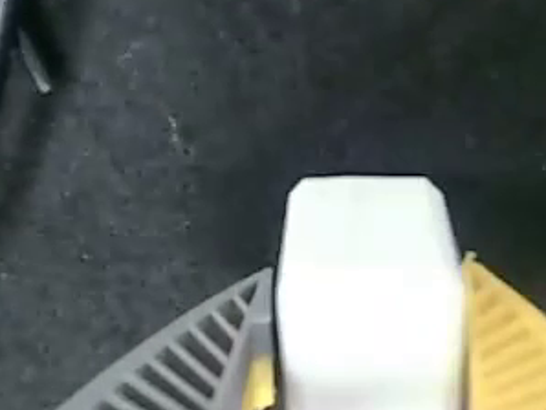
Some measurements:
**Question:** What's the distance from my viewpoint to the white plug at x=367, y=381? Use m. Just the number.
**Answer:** 0.105

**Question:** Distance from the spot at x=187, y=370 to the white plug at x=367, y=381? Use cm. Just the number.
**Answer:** 2.2

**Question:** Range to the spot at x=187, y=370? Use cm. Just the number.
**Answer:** 10.2

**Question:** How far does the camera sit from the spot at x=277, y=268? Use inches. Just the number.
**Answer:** 5.0

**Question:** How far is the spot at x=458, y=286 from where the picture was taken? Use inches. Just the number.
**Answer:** 4.1

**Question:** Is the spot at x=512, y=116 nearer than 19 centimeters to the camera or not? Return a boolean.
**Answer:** True

